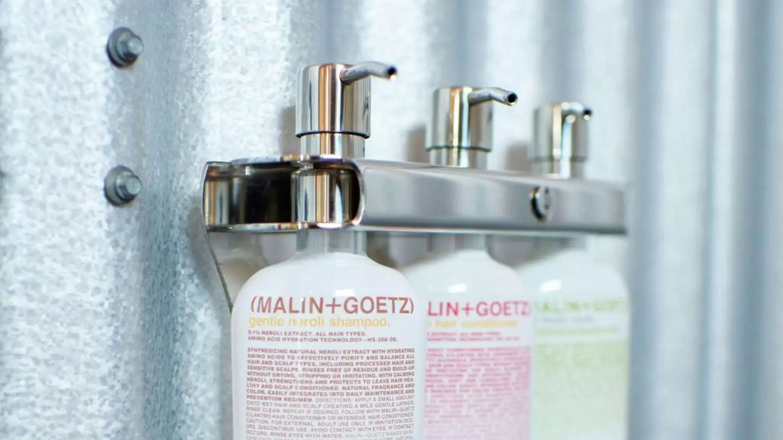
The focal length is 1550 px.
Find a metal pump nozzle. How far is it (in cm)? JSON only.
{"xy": [336, 107], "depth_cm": 54.8}
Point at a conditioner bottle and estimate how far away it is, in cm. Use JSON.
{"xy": [473, 408], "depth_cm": 59.3}
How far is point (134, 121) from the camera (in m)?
0.54
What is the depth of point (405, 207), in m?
0.56
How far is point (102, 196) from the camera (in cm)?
53.5
